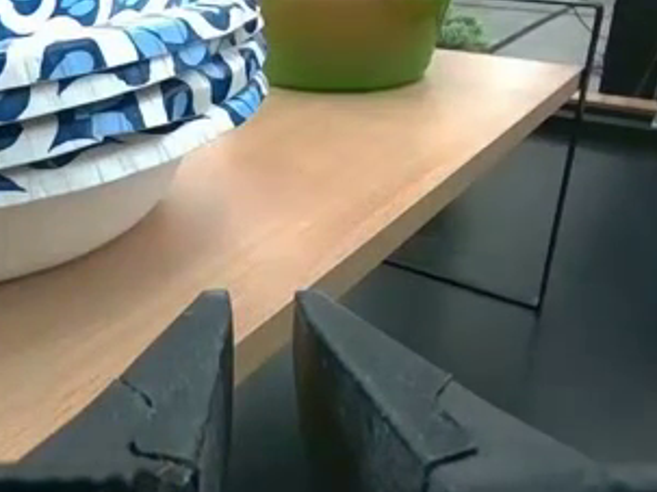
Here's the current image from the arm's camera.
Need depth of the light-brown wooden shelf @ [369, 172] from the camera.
26.5 cm
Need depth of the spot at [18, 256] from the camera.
16.2 cm
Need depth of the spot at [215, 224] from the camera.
22.3 cm
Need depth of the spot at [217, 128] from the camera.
16.9 cm
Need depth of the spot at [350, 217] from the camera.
23.2 cm
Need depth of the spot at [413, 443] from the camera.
6.5 cm
